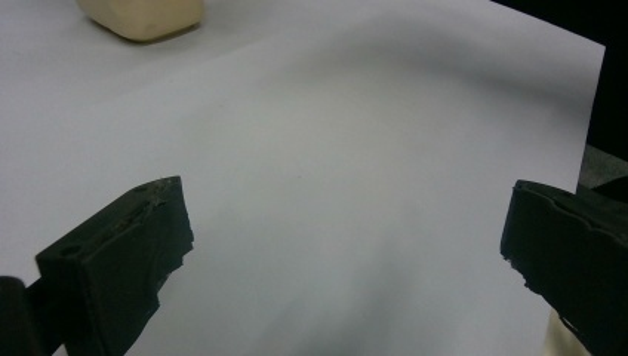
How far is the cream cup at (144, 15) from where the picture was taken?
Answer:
24.2 cm.
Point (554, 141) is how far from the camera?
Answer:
26.4 cm.
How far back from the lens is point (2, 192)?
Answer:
15.6 cm.
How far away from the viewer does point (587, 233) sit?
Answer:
6.5 cm.
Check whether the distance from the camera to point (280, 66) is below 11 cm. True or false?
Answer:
False.
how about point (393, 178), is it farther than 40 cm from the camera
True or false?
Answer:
False.
